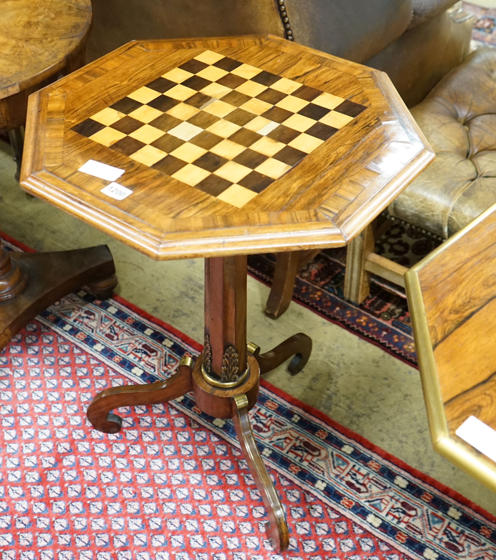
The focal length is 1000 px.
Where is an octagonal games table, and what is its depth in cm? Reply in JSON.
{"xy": [221, 185], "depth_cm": 127.4}
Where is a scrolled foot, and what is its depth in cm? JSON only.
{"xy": [260, 476], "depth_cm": 156.2}
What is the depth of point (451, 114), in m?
1.947
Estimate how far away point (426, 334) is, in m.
1.147
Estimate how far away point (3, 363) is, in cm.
184.9
